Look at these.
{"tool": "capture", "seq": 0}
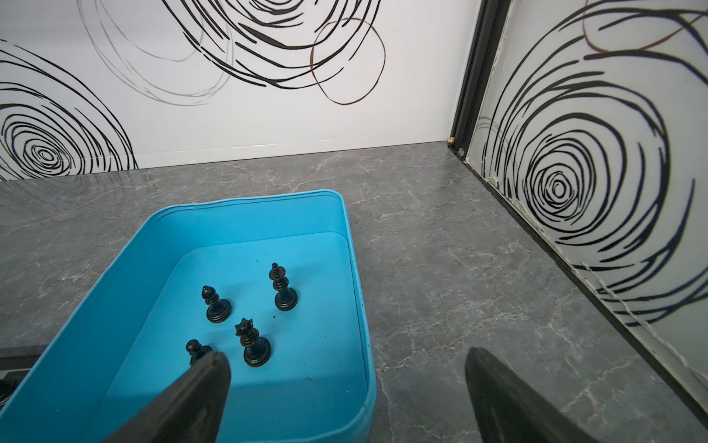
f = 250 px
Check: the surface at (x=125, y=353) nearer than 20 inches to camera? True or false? True.
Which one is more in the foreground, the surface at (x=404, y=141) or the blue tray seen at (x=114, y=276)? The blue tray seen at (x=114, y=276).
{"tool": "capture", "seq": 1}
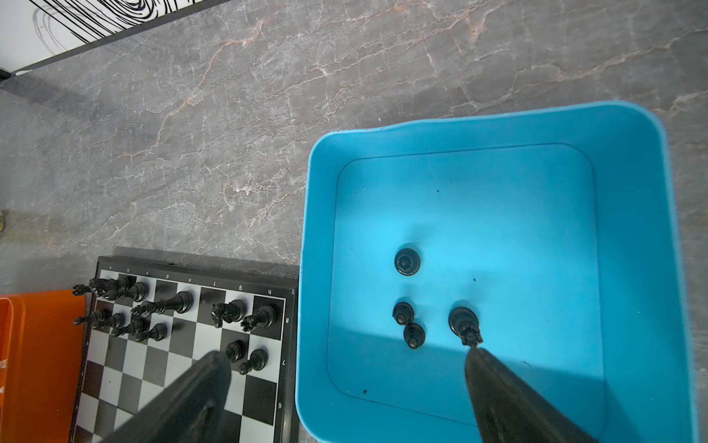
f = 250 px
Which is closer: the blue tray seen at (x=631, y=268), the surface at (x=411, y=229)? The blue tray seen at (x=631, y=268).
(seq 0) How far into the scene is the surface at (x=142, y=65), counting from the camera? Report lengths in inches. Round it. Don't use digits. Fifteen inches.
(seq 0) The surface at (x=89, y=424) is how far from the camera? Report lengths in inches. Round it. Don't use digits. Six inches.
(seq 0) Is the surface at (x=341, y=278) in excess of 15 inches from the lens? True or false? False.
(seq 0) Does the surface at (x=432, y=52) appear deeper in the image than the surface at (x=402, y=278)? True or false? True.
